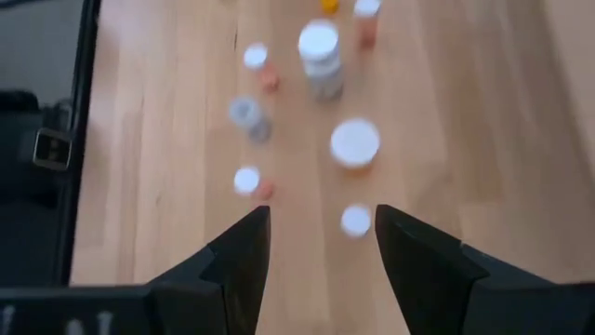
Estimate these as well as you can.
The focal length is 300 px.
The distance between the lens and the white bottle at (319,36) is 29.2 centimetres.
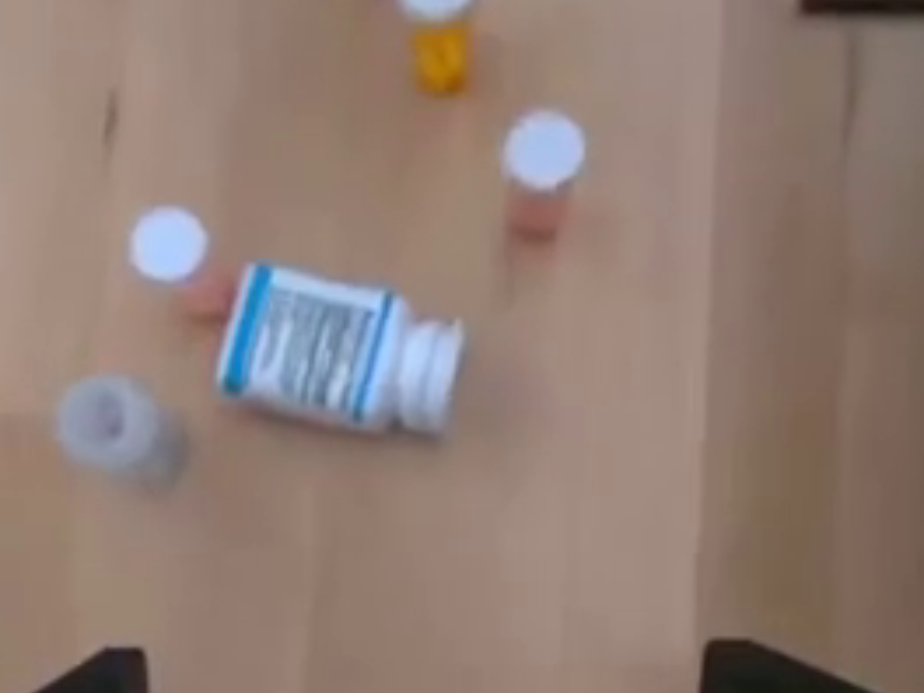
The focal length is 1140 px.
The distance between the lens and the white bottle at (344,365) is 39.5 centimetres.
